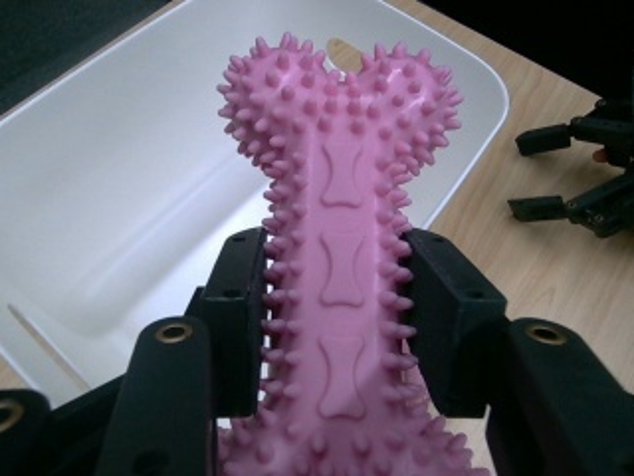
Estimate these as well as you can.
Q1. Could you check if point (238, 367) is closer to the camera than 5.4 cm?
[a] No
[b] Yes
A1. [a] No

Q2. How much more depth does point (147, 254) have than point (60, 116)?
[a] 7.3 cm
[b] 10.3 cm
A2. [b] 10.3 cm

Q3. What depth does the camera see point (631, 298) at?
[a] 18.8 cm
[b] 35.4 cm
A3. [b] 35.4 cm

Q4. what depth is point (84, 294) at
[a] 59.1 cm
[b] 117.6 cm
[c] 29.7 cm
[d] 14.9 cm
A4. [c] 29.7 cm

